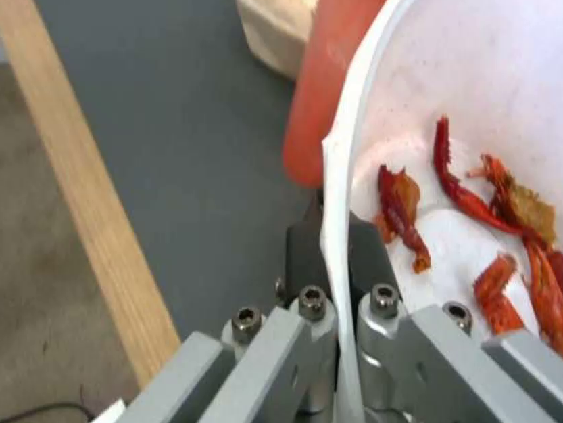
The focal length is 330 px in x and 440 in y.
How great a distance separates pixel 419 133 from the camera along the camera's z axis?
0.201m

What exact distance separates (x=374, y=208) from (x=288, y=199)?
18.7 centimetres

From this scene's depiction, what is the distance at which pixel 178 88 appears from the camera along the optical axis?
1.289 feet

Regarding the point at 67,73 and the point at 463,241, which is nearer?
the point at 463,241

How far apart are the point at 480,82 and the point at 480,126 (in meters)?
0.023

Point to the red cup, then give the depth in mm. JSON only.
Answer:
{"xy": [324, 80], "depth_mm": 262}

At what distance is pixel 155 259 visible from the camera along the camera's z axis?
305 mm

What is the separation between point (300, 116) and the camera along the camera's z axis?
306 mm

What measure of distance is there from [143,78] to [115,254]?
169 mm

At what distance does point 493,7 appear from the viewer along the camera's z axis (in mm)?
163

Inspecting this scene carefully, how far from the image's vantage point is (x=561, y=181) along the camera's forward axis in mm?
188

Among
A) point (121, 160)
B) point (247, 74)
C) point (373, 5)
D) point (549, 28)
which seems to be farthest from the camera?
point (247, 74)

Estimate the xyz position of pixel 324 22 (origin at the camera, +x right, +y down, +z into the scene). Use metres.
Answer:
(0.031, -0.104, 0.239)

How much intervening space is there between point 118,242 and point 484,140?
0.298 meters

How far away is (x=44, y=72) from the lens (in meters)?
0.354

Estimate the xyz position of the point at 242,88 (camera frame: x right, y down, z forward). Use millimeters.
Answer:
(-48, -117, 421)

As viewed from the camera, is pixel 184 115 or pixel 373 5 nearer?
pixel 373 5

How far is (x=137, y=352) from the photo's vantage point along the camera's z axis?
272 millimetres
